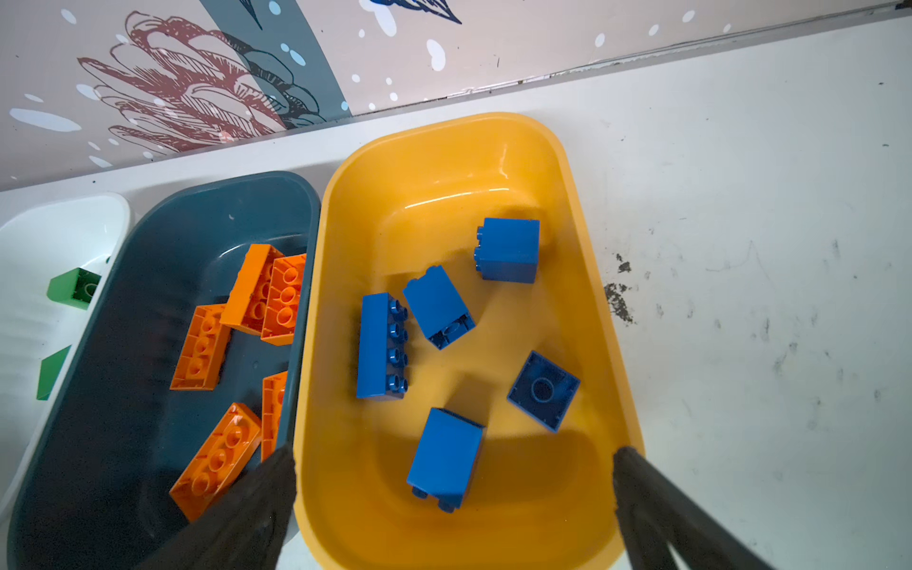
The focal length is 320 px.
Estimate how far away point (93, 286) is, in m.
0.298
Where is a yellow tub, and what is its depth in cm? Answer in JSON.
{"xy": [413, 193], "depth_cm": 26.8}
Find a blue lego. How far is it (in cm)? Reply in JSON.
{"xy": [451, 438], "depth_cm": 17.8}
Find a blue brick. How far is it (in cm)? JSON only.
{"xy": [543, 393], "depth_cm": 19.0}
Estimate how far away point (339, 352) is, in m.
0.202
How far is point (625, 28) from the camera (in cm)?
31.0
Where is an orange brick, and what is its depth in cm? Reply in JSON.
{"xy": [213, 470], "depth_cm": 21.6}
